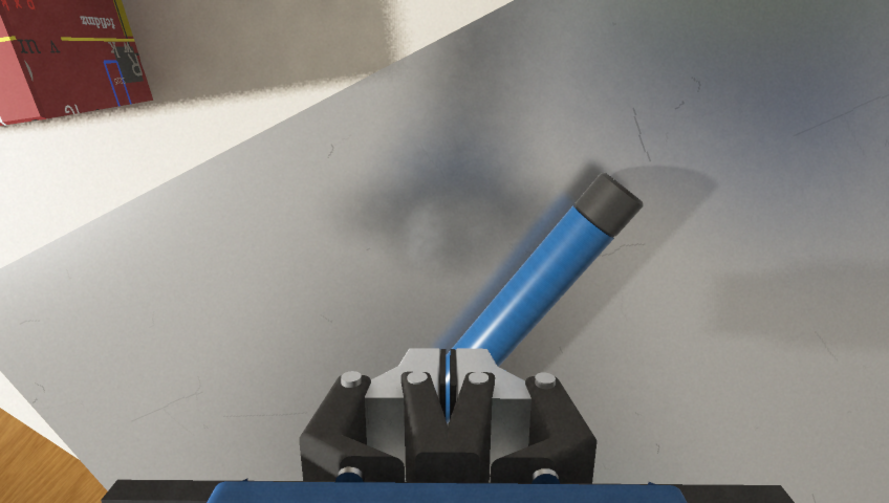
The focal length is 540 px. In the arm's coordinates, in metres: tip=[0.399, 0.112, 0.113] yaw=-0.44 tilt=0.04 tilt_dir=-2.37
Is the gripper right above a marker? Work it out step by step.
Marker: at (550, 270)
Spot straight below the gripper: (450, 296)
Error right in the image ≈ 0.033 m
Error up in the image ≈ 0.018 m
Image right, in the arm's axes = (cos(yaw), sin(yaw)) = (cos(-0.44), sin(-0.44)) = (0.905, -0.426)
Image up, in the arm's axes = (-sin(yaw), cos(yaw)) = (0.426, 0.905)
Move = error right · image right + error up · image up = 0.033 · (0.905, -0.426) + 0.018 · (0.426, 0.905) = (0.038, 0.002) m
New position = tip + move = (0.399, 0.112) + (0.038, 0.002) = (0.437, 0.114) m
Distance to move = √(0.038² + 0.002²) = 0.038 m
Lined up (within 0.02 m)? 0.038 ≥ 0.02, so no
